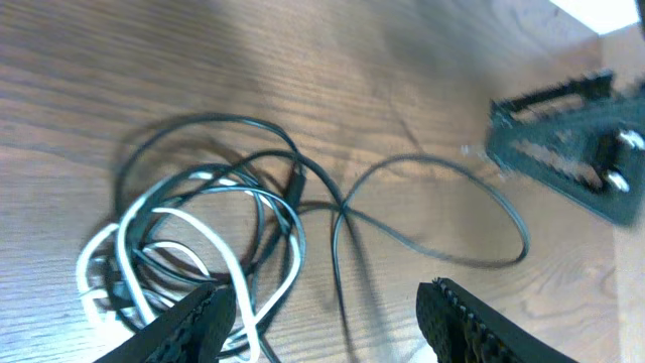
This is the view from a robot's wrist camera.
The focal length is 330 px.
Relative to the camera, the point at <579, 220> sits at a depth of 63.5 centimeters.
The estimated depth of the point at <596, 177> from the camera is 16.3 centimeters.
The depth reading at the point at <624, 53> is 71.4 centimeters.
